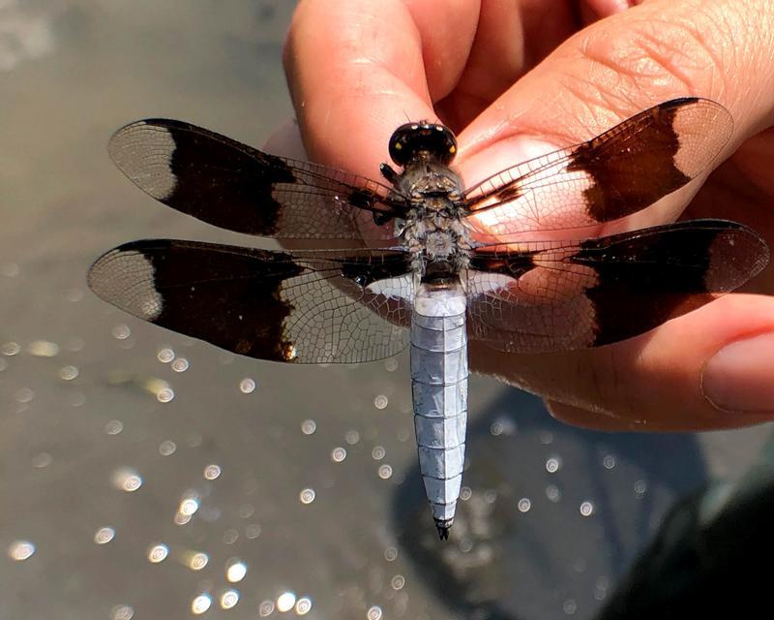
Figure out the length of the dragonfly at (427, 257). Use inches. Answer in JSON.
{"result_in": 2.7}
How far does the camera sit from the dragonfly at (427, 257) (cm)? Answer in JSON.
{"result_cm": 11.4}
